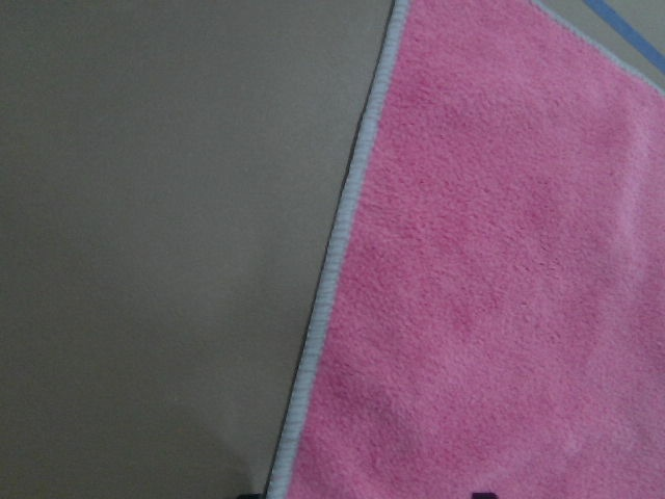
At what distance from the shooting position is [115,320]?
143mm

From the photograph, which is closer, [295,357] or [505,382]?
[295,357]

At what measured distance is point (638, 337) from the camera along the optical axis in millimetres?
228

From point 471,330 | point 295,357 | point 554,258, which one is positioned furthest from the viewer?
point 554,258

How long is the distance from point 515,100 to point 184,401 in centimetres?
17.9

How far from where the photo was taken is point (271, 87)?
169 millimetres

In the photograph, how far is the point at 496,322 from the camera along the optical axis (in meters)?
0.196

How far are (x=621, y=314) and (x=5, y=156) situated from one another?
0.251 meters

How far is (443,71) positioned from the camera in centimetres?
19.6

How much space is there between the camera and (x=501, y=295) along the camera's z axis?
0.198 metres

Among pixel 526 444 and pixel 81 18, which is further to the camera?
pixel 526 444

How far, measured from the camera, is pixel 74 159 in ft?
0.466

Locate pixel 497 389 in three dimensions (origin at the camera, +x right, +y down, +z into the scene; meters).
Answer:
(0.066, 0.055, 0.193)

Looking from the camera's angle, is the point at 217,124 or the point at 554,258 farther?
the point at 554,258

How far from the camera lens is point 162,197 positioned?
15.1 cm

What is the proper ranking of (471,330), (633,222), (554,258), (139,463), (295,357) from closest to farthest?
(139,463), (295,357), (471,330), (554,258), (633,222)

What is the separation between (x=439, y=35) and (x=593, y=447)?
19.0cm

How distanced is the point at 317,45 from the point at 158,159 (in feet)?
0.238

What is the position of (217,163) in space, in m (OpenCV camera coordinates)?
(-0.038, -0.029, 0.159)

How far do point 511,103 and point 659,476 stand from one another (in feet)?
0.624

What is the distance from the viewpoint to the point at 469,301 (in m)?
0.192

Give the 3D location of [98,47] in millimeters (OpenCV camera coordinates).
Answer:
(-72, -63, 147)

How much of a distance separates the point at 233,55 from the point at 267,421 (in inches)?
4.85
